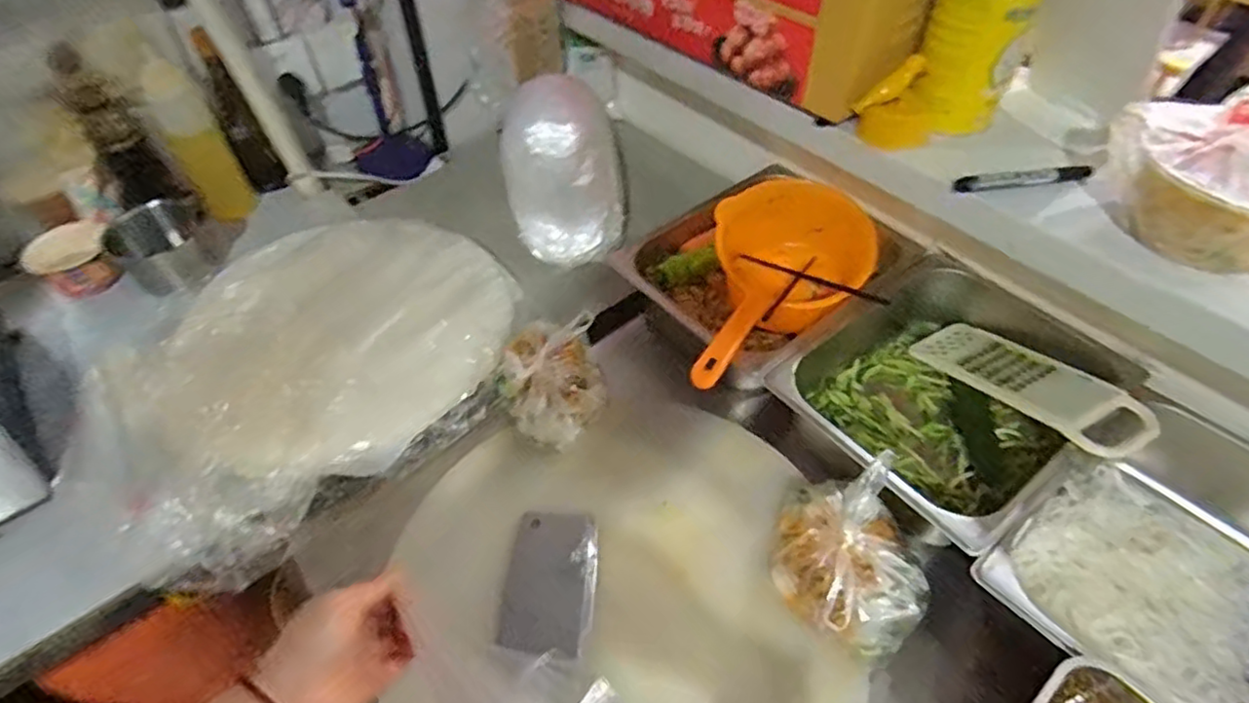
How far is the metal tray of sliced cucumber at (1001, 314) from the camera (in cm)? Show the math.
Opposite edges: (832, 323), (1031, 503)
True size ≈ 30.2 cm
Size in the image = √((1031 - 832)² + (503 - 323)²) = 268 px
Focal length ≈ 650 px
Distance from the camera = focal length × true size / size in the image = 650 × 30.2 / 268 = 73.2 cm
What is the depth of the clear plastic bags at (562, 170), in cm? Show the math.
Opposite edges: (544, 75), (582, 265)
True size ≈ 25.7 cm
Size in the image = √((582 - 544)² + (265 - 75)²) = 194 px
Distance from the camera = focal length × true size / size in the image = 650 × 25.7 / 194 = 86.1 cm
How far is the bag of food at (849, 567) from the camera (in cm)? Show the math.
Opposite edges: (826, 482), (872, 660)
True size ≈ 16.9 cm
Size in the image = √((872 - 826)² + (660 - 482)²) = 184 px
Distance from the camera = focal length × true size / size in the image = 650 × 16.9 / 184 = 59.7 cm
